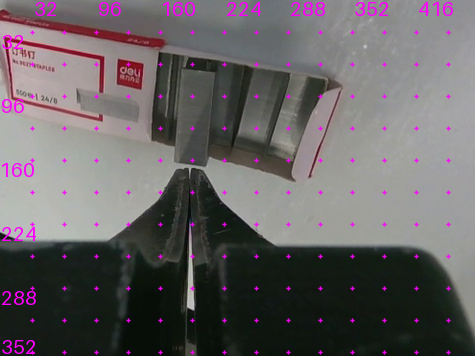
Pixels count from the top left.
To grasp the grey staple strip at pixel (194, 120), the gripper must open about 12 mm.
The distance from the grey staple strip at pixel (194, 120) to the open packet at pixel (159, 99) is 15 mm.
